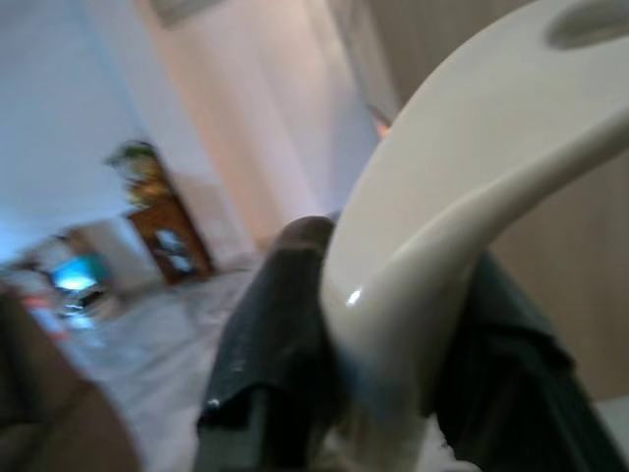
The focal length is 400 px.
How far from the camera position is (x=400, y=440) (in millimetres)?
71

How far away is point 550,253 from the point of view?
33.99 inches

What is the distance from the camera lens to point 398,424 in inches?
2.67

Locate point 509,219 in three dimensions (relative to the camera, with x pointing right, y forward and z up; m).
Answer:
(0.034, 0.069, 0.002)

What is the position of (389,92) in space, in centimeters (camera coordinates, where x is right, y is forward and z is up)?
(14.6, 80.1, 27.8)

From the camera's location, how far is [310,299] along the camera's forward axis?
61 millimetres

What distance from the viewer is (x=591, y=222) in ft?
2.739

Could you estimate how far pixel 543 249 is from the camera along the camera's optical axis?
0.861 m

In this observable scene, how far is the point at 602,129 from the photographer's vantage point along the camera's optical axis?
6.4 cm

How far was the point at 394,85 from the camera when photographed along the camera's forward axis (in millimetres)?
794

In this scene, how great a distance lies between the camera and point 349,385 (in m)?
0.061

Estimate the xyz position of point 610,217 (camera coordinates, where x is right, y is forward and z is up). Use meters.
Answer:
(0.611, 0.830, 0.028)
